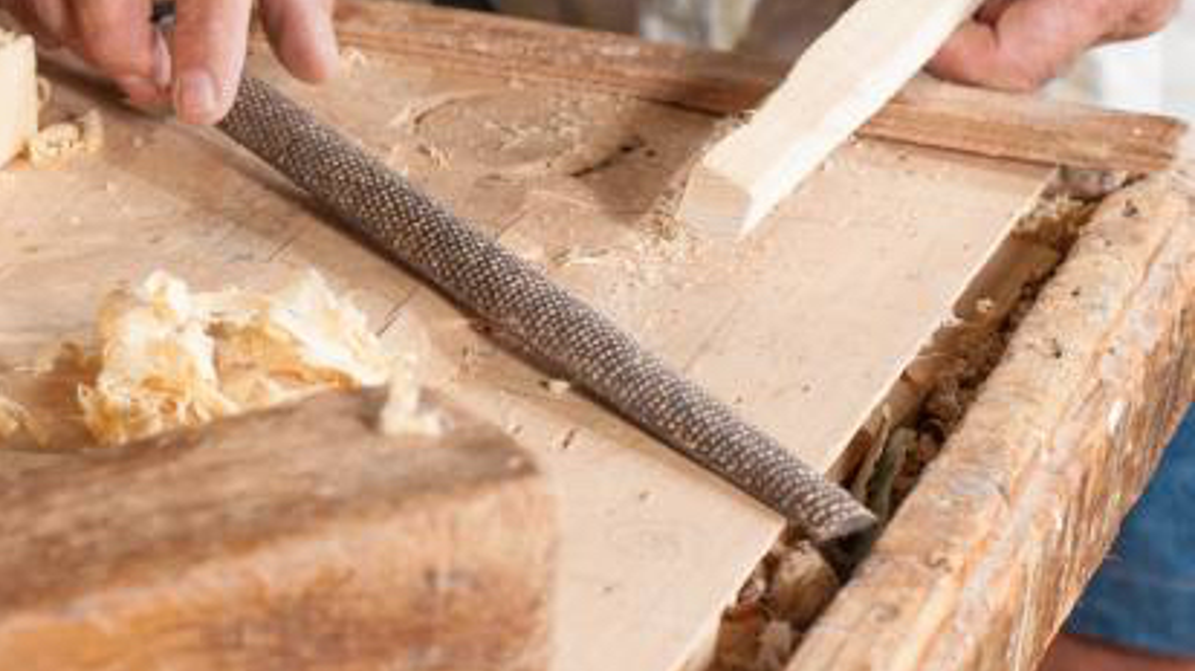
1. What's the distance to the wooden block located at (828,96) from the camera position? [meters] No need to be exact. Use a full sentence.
The wooden block located at (828,96) is at a depth of 1.3 m.
